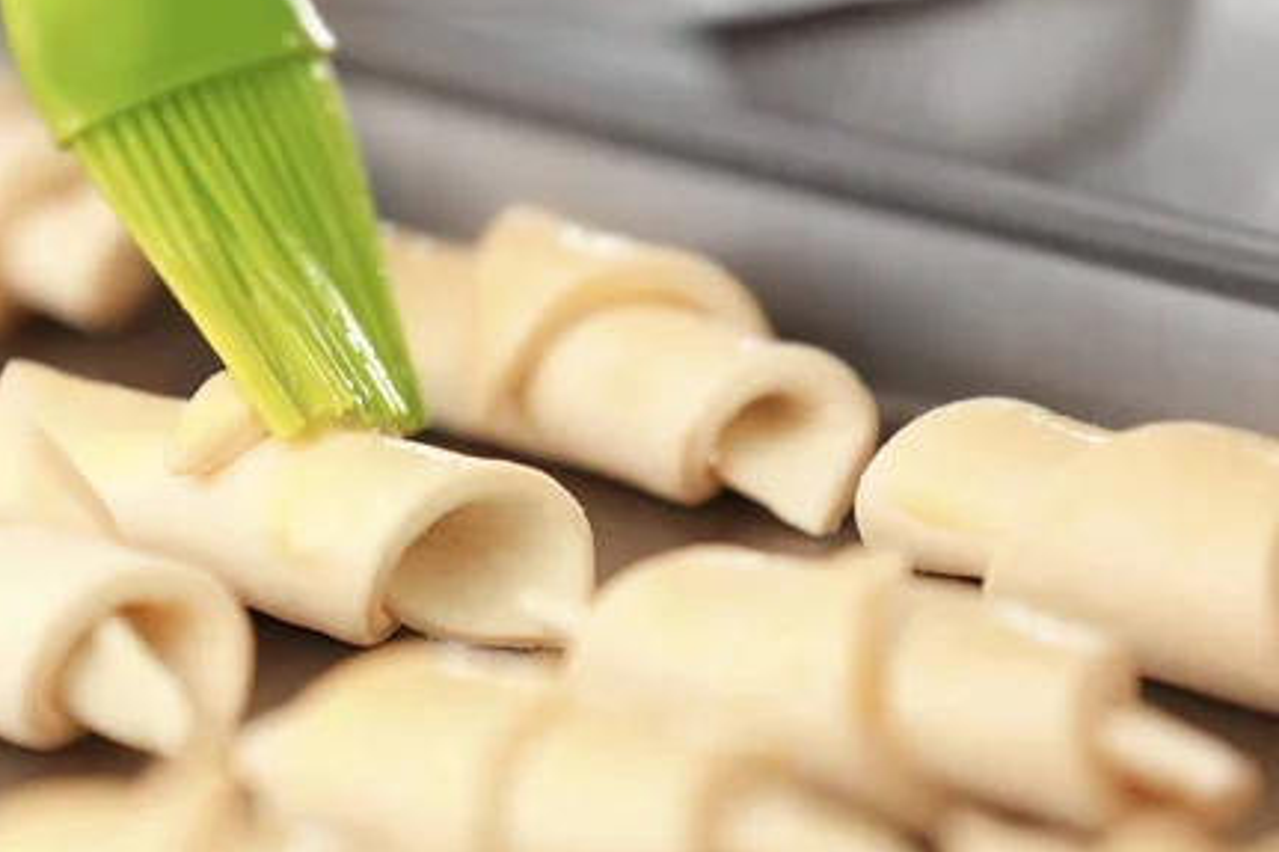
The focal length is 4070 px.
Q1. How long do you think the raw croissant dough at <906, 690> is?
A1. around 2.4 inches

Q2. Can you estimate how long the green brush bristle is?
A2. Best guess, 1.6 inches.

